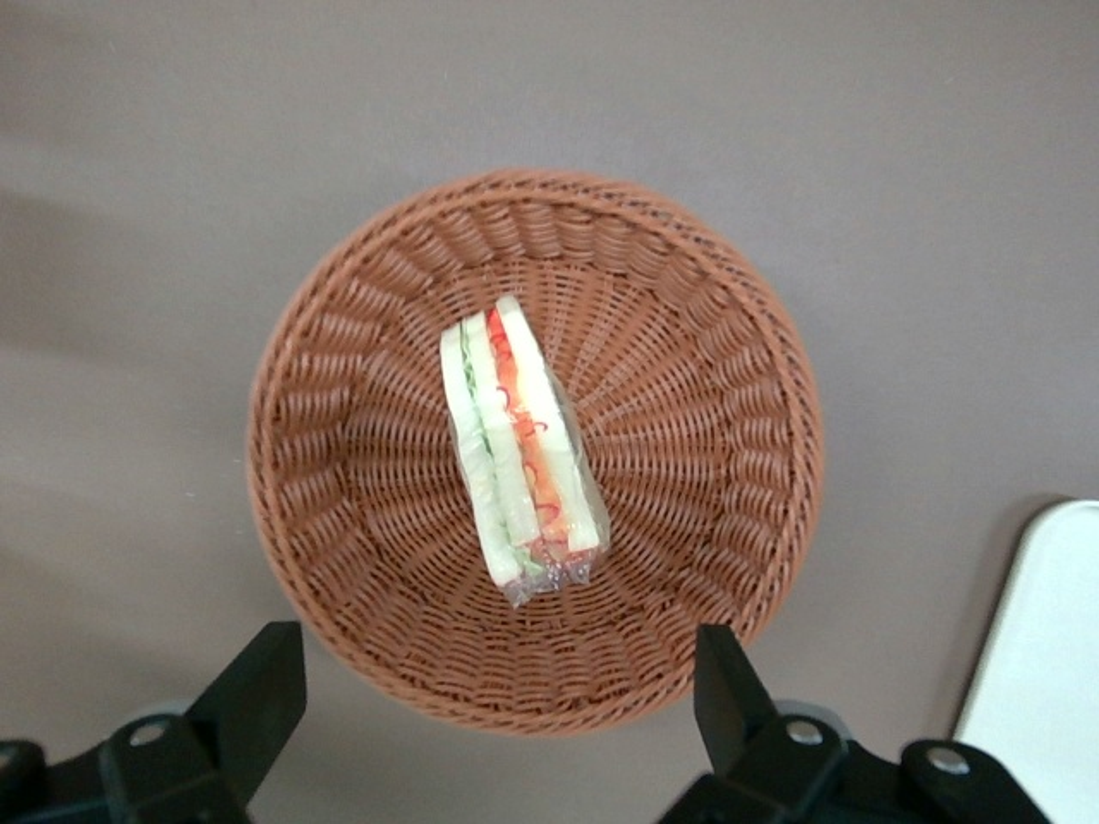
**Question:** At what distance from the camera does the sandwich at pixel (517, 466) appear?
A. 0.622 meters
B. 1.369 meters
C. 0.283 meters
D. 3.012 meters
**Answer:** C.

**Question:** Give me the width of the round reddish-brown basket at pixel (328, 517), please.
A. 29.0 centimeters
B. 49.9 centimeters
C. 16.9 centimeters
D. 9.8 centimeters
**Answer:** A.

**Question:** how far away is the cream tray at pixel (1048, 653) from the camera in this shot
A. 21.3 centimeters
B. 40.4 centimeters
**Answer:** B.

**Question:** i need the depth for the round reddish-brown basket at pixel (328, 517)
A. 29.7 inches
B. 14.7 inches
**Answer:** B.

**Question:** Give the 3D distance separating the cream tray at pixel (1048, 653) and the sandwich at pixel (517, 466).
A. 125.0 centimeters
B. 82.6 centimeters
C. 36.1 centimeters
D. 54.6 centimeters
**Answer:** C.

